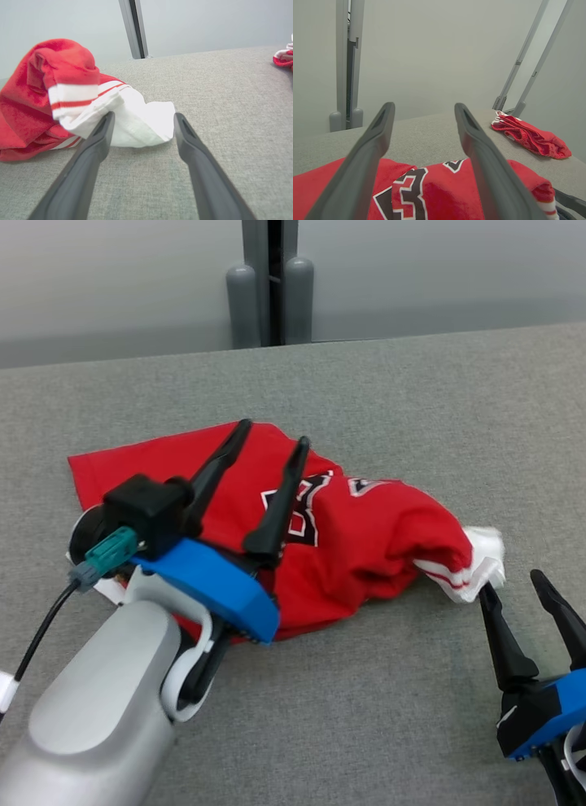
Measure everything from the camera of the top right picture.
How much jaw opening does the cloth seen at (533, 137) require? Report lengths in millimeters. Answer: 59 mm
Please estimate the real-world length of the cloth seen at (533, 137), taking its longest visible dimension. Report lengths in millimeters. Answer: 220 mm
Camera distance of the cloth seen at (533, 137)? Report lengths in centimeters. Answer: 39.6 cm
